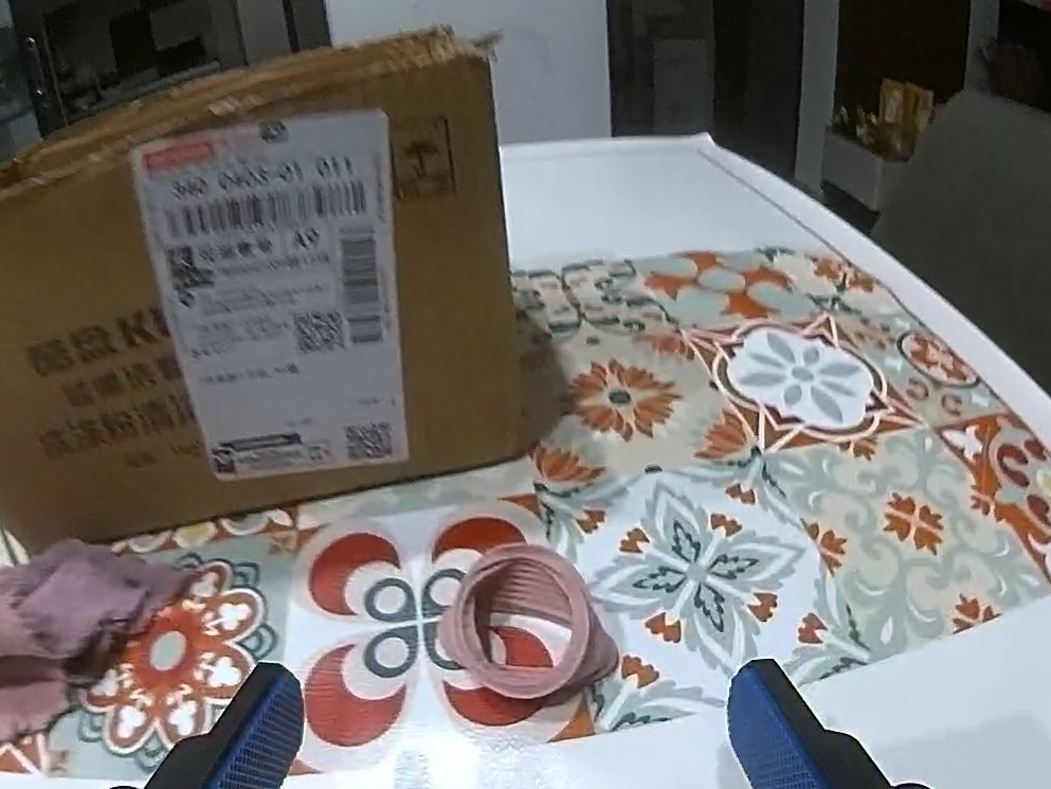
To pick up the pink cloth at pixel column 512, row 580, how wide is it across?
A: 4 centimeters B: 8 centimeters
A: 4 centimeters
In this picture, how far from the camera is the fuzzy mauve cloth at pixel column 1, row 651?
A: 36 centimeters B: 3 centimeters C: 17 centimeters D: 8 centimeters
C: 17 centimeters
